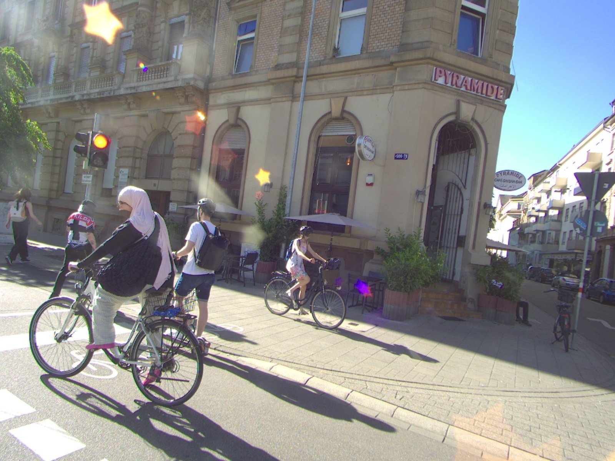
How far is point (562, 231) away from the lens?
48.3 metres

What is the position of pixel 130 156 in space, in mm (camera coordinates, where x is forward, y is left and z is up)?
(15843, 7456, 3003)

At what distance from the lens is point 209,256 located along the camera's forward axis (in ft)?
15.0

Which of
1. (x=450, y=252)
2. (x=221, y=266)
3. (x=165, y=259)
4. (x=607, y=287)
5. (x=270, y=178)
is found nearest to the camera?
(x=165, y=259)

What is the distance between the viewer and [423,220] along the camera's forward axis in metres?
9.99

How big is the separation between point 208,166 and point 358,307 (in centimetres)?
774

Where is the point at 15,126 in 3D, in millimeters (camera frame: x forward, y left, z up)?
(14311, 11157, 3835)

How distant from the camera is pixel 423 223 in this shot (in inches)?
393

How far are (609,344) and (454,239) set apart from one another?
14.6 ft

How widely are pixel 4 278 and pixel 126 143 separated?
954cm

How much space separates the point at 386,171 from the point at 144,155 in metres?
10.7

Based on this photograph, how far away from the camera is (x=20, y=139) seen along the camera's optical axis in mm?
13486

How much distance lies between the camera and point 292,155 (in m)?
11.9

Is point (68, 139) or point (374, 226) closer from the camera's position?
point (374, 226)

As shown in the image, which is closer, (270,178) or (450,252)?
(450,252)

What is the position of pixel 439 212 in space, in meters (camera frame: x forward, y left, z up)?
(11.89, -4.10, 0.53)

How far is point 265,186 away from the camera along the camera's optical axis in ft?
39.9

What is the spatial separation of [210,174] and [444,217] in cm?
804

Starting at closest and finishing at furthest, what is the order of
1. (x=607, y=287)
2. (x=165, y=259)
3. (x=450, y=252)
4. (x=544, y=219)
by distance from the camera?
(x=165, y=259) → (x=450, y=252) → (x=607, y=287) → (x=544, y=219)

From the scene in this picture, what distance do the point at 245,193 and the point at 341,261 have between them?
13.7 feet

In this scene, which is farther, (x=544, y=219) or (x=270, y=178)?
(x=544, y=219)

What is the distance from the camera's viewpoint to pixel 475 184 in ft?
34.7

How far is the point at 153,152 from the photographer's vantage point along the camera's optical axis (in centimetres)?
1615
